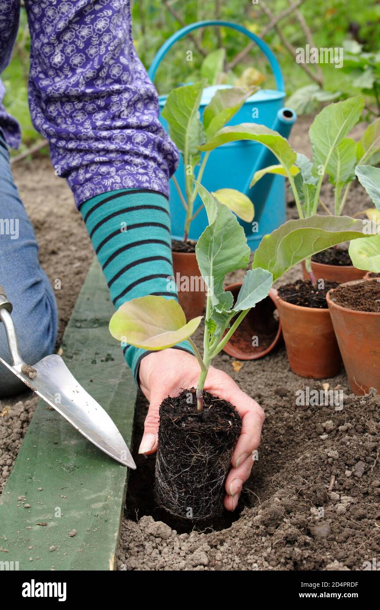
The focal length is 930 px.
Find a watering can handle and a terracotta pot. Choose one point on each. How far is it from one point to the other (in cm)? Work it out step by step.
Watering can handle: at (226, 25), depth ≈ 141.6 cm
Terracotta pot: at (309, 340), depth ≈ 108.9 cm
Difference in the image plane ≈ 47.6 cm
Depth difference = 141.6 − 108.9 = 32.7 cm
Straight-line distance = √(difference in the image plane² + depth difference²) = √(47.6² + 32.7²) = 57.7 cm
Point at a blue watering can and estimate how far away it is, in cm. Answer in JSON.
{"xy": [238, 153], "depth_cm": 137.4}
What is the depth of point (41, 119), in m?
1.07
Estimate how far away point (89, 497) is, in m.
0.89
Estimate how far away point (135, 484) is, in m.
0.97
